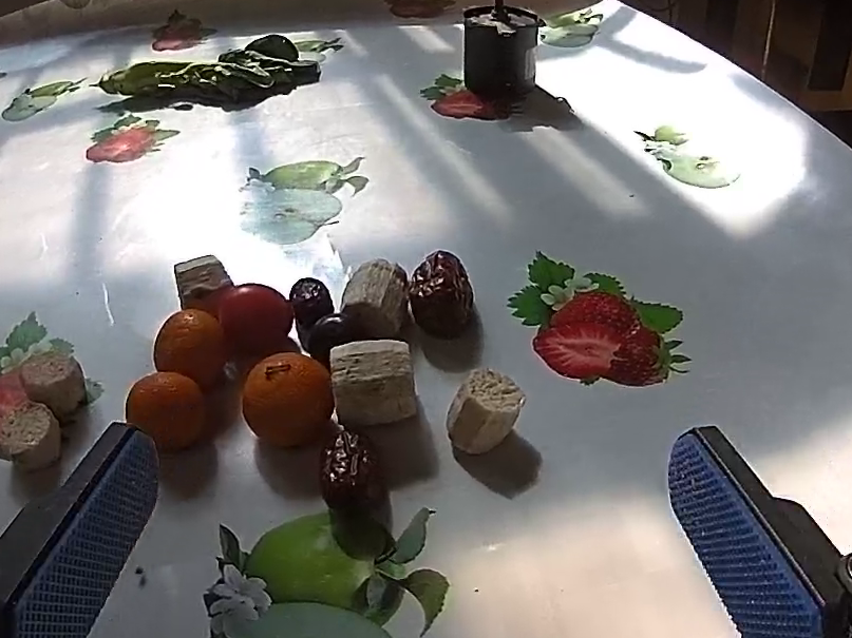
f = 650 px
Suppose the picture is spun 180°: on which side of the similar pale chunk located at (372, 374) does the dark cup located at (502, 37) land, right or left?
left
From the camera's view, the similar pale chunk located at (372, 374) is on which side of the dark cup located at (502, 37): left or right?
left
